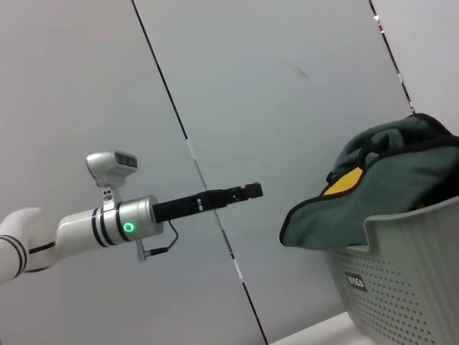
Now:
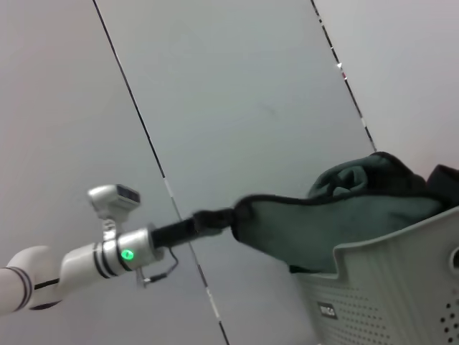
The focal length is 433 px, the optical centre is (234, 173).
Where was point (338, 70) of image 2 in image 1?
[374, 22]
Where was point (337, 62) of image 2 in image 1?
[374, 13]
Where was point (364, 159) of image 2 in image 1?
[401, 121]
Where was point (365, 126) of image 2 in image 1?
[402, 83]
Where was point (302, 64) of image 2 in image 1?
[335, 16]
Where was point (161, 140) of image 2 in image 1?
[183, 101]
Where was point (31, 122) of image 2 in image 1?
[50, 82]
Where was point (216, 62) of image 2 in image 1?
[242, 15]
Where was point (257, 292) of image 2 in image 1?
[283, 258]
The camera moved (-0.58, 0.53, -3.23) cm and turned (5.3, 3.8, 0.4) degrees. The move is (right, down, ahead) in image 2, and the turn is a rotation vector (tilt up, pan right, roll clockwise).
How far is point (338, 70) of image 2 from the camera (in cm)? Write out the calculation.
In image 1: (374, 22)
Lens distortion: small
Without the rotation = (374, 22) rotated by (-5.3, -3.8, -0.4) degrees = (339, 67)
Disparity in y = 67 - 70 = -3 px, too small to triangulate
Estimated depth ≈ 81.4 cm
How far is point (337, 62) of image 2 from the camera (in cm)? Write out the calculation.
In image 1: (374, 13)
Lens distortion: small
Without the rotation = (374, 13) rotated by (-5.3, -3.8, -0.4) degrees = (338, 59)
Disparity in y = 59 - 62 = -3 px, too small to triangulate
Estimated depth ≈ 81.4 cm
